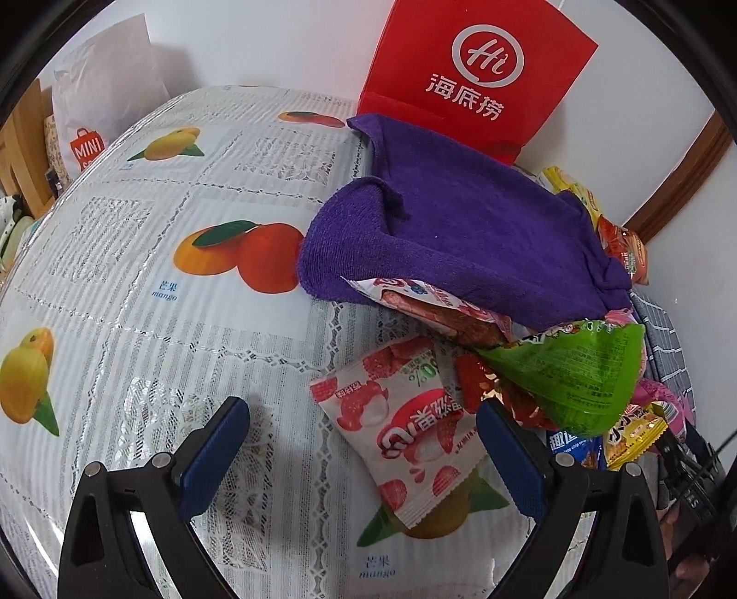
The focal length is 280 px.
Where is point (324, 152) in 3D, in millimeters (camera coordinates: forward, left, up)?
(229, 37, 156)

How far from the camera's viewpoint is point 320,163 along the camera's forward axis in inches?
8.57

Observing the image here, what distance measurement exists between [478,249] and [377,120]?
0.162 metres

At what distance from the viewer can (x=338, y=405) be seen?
121mm

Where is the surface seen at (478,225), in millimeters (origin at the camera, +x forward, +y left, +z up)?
(229, -103, 85)

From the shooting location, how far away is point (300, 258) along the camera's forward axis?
0.469ft

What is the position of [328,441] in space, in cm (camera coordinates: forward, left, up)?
(11.5, 1.5, -5.3)

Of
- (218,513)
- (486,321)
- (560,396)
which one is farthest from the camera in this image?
(486,321)

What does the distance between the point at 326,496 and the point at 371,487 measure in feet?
0.066

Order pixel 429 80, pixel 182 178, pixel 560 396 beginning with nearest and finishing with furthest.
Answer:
pixel 560 396 → pixel 182 178 → pixel 429 80

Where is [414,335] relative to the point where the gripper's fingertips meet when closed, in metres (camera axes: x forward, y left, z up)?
(0.025, -0.028, 0.026)

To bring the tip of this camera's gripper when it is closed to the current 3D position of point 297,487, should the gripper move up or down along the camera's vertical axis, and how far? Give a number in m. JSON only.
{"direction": "down", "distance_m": 0.035}

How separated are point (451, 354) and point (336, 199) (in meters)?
0.108

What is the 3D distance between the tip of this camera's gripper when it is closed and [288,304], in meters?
0.059

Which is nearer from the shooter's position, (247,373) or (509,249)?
(247,373)

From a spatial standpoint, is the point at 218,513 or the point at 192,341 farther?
the point at 192,341

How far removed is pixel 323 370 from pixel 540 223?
0.320m

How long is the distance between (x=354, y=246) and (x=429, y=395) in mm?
78

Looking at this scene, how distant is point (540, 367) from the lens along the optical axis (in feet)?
0.378

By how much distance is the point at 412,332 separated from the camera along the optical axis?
0.159 meters

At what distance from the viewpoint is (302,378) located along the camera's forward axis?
0.127m

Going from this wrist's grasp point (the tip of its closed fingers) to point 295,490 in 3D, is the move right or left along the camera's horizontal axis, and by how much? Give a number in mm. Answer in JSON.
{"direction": "left", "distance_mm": 28}

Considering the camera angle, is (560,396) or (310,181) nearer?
(560,396)

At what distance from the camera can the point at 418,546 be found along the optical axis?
97 millimetres

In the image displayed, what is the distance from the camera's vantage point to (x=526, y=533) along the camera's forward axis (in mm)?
109

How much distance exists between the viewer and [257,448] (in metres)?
0.105

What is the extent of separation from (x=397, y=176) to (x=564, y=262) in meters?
0.212
